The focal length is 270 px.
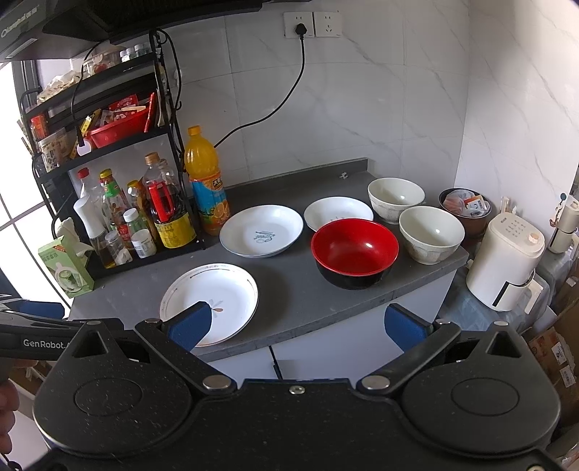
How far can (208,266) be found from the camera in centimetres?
55.4

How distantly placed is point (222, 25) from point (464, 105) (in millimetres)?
1013

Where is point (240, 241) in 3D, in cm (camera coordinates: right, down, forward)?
(-13.8, 0.9, 65.0)

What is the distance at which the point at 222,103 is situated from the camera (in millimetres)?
657

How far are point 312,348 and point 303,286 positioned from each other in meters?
0.137

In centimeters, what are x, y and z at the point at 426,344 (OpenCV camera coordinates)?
(3.9, 3.2, 7.0)

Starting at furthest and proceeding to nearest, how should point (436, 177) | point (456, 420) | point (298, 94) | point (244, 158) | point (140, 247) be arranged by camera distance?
point (436, 177) > point (244, 158) > point (298, 94) > point (140, 247) > point (456, 420)

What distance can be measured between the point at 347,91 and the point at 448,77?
1.600 ft

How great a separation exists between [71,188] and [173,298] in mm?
514

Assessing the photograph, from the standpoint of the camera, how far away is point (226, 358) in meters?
0.461

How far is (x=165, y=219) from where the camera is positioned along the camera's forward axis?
576 millimetres

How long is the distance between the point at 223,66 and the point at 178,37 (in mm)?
157

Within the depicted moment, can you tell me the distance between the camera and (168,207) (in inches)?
22.77

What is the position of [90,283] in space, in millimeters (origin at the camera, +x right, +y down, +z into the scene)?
(-546, 121, 549)

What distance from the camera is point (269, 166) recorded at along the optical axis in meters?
0.819

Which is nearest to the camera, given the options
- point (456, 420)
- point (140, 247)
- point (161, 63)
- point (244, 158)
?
point (456, 420)

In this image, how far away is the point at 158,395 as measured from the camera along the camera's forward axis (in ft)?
0.151

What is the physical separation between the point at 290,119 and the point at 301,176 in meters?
0.192

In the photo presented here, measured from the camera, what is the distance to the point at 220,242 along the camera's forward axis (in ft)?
2.202

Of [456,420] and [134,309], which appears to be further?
[134,309]

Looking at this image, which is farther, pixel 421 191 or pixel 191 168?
pixel 421 191

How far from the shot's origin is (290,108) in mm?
730

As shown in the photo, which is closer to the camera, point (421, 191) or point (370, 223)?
point (370, 223)
